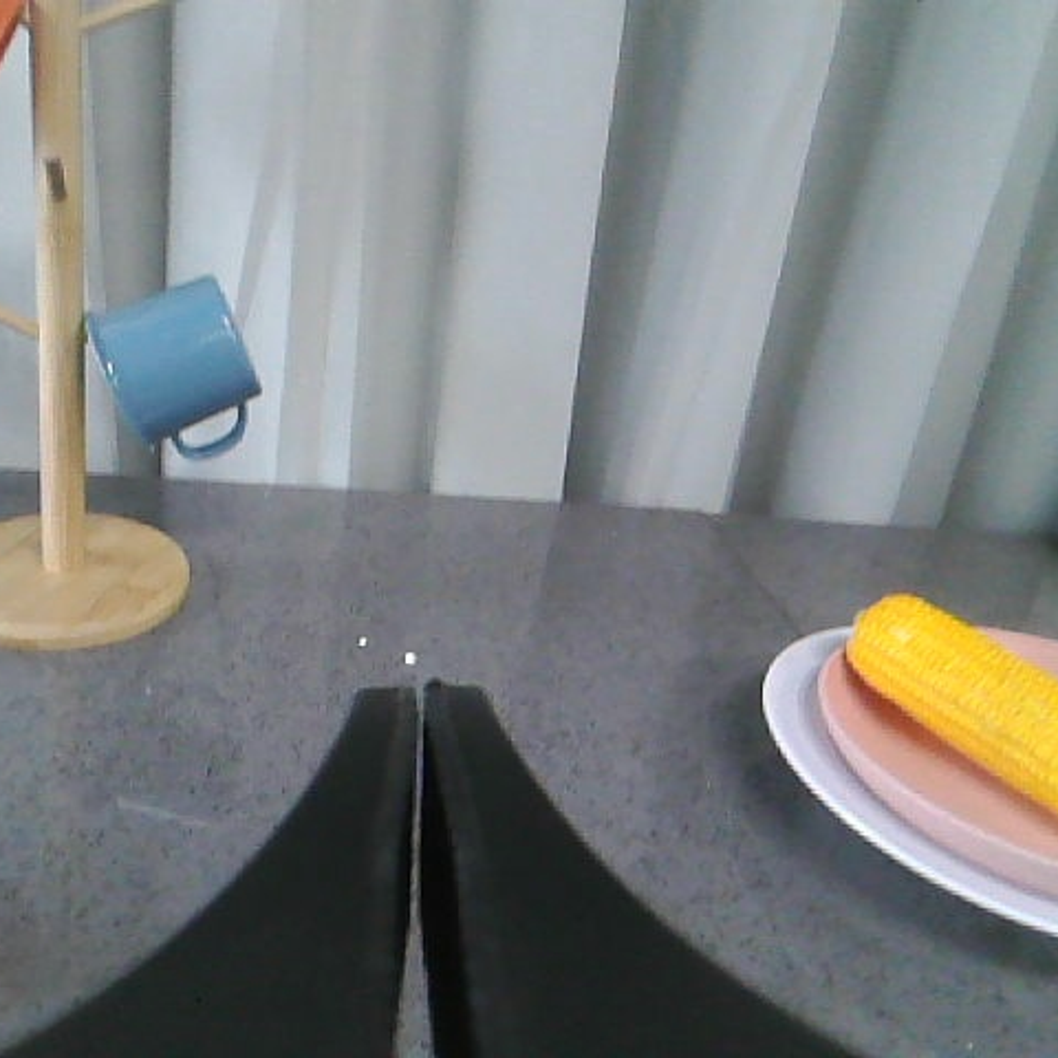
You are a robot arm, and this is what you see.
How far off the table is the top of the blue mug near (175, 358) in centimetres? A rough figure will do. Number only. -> 16
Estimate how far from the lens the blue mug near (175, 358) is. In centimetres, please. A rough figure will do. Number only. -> 52
